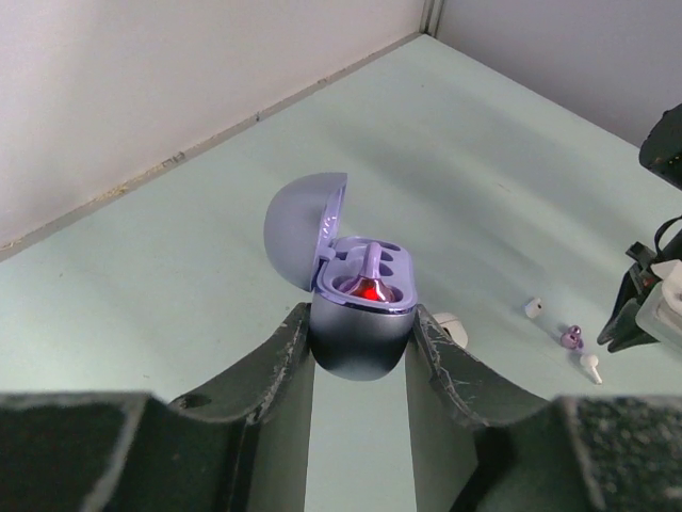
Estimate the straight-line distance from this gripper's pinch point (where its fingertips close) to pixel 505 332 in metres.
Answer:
0.375

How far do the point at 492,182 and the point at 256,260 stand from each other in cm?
33.4

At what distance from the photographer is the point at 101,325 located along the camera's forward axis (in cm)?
45.7

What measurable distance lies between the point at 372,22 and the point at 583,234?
0.474 m

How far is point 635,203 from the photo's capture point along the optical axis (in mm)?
613

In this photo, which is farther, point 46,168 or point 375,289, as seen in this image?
point 46,168

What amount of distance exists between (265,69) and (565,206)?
1.475 ft

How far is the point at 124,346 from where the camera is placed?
1.462 feet

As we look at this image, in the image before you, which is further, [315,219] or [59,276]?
[59,276]

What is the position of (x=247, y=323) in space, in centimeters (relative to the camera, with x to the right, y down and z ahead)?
(-9.3, 6.8, 46.7)

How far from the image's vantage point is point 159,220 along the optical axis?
54.0cm

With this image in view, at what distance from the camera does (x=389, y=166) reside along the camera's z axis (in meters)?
0.620

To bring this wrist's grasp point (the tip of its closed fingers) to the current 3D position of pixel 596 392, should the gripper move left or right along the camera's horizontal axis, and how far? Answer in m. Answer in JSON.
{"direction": "right", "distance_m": 0.249}

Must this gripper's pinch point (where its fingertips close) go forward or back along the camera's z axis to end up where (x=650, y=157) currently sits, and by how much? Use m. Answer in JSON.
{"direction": "forward", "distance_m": 0.181}

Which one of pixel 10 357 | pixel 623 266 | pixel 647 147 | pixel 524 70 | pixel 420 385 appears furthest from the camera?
pixel 524 70

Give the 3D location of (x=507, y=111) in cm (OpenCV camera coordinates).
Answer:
(26.8, -23.1, 71.7)

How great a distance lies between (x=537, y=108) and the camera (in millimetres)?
729

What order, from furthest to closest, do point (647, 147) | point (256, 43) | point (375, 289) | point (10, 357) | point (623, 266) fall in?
point (256, 43), point (623, 266), point (10, 357), point (647, 147), point (375, 289)

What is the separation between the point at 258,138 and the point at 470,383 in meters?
0.599

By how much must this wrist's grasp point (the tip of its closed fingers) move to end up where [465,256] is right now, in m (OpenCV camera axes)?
(0.140, -0.019, 0.387)

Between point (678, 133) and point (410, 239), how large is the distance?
29.1cm

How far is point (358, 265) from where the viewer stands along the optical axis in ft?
0.405

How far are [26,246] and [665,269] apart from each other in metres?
0.603

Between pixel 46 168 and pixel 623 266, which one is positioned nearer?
pixel 46 168

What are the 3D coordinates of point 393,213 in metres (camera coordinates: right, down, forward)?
(0.066, -0.052, 0.569)

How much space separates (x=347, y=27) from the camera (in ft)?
2.334

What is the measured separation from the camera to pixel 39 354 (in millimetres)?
436
